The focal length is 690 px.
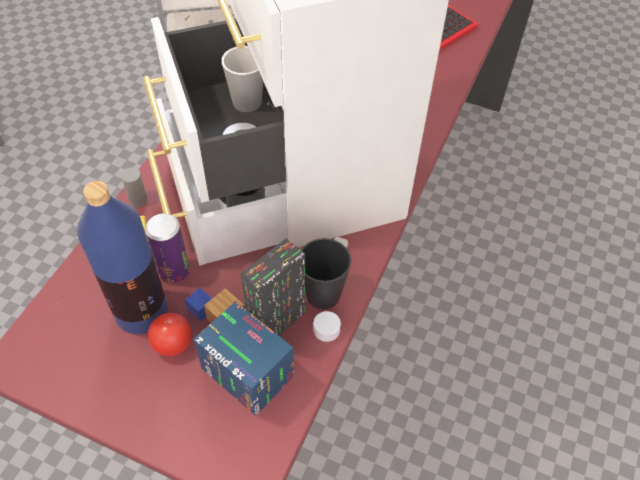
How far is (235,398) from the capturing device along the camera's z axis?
1063 mm

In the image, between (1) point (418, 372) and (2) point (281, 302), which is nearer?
(2) point (281, 302)

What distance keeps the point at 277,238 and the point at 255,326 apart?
0.230m

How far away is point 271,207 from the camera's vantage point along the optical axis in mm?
1137

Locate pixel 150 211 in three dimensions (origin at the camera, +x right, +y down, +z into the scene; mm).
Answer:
(-311, -52, 1273)

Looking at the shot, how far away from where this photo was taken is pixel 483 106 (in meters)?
2.698

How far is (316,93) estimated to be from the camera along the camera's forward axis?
95.2cm

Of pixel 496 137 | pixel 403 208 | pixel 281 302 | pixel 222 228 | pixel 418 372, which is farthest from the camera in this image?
pixel 496 137

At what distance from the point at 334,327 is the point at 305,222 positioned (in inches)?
7.44

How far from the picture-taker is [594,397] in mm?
2000

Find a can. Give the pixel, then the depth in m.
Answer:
(168, 248), 1.095 m

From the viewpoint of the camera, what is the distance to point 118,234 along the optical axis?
93.2 cm

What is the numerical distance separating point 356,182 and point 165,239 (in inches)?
12.60

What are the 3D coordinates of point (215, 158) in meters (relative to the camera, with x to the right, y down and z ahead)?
(-0.151, -0.118, 1.005)

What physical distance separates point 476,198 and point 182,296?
150.3 centimetres

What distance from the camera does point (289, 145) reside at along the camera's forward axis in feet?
3.333

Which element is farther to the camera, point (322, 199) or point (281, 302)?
point (322, 199)

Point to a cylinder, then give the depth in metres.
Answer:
(134, 187), 1.233 metres

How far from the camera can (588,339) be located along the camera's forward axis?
2110 millimetres
